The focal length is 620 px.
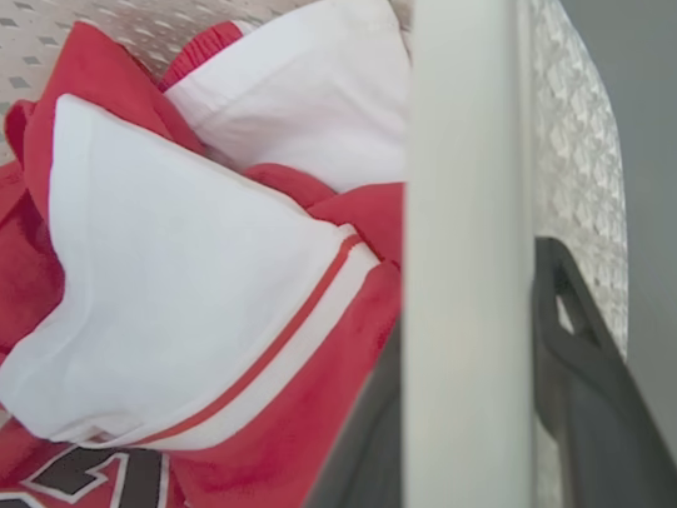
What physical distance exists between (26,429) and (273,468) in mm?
107

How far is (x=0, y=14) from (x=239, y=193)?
0.381ft

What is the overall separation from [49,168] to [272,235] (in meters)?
0.090

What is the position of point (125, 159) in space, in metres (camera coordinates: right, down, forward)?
(-0.070, -0.033, 0.225)

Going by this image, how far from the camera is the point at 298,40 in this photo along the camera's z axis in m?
0.210

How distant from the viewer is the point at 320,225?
8.01 inches

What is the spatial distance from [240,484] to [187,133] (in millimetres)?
124

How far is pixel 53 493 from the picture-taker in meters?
0.256

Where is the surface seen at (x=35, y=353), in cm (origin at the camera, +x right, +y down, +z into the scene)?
(-10.9, 3.6, 25.7)

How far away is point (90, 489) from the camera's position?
0.256m

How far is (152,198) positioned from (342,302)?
74 mm

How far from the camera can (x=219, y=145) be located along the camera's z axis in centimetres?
23.7

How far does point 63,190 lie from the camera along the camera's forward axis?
240 mm

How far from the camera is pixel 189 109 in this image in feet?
0.763

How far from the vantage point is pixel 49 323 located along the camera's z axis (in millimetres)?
256

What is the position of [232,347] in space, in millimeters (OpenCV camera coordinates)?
(-33, 30, 217)

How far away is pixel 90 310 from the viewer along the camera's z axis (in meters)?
0.244

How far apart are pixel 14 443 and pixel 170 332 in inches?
3.54
